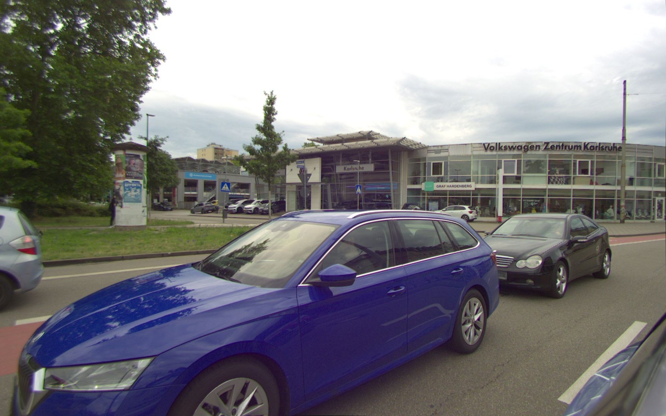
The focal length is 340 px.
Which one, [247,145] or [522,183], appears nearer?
[247,145]

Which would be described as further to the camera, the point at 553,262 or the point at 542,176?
the point at 542,176

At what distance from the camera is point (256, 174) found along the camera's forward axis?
652 inches

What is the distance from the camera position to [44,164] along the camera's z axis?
78.3 ft

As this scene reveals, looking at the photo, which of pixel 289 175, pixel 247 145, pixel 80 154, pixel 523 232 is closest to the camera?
pixel 523 232

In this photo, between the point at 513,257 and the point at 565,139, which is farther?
the point at 565,139

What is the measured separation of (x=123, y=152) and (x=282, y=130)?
770 cm

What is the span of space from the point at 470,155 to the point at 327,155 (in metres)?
17.5

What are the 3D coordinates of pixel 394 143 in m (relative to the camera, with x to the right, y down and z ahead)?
(6.35, -5.69, 33.27)

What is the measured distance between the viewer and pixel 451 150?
3411cm

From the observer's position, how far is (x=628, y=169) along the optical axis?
3063 centimetres

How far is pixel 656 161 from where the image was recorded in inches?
1286

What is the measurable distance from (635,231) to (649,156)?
18.7m

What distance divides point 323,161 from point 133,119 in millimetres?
21235

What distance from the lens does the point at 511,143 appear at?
106 feet

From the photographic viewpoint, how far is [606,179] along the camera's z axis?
111 ft

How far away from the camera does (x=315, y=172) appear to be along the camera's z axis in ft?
130

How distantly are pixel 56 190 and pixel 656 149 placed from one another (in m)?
50.0

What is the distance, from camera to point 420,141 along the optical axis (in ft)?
110

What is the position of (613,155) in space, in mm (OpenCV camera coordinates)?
(27428, -4486, 33173)

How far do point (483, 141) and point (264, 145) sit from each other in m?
24.7

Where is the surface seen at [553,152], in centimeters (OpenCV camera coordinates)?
(2102, -461, 3220)

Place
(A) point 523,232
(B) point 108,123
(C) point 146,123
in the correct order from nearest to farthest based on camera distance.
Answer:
(A) point 523,232, (B) point 108,123, (C) point 146,123
